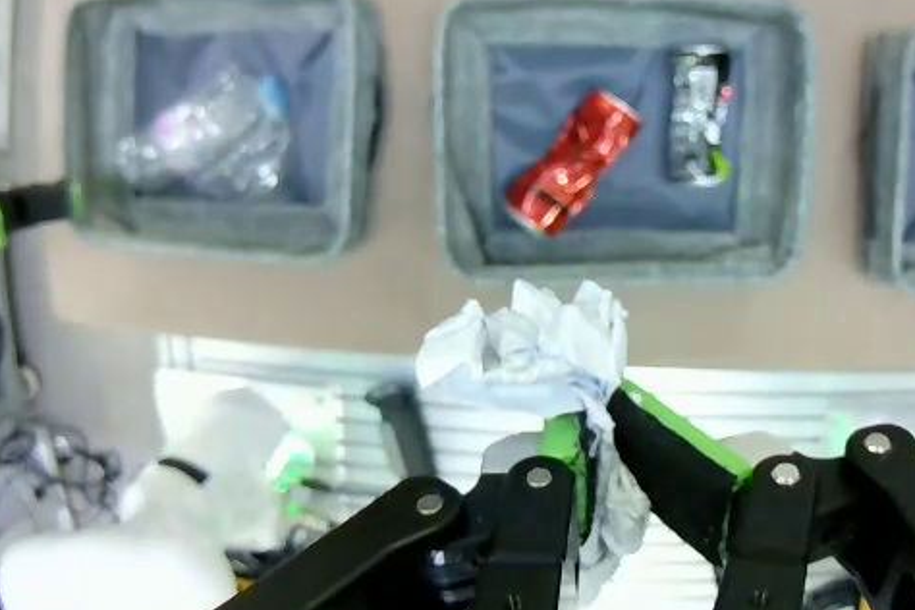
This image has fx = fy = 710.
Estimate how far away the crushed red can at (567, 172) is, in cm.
55.7
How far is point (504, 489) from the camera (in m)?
0.10
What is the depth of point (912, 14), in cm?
58.5
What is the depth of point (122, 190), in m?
0.59
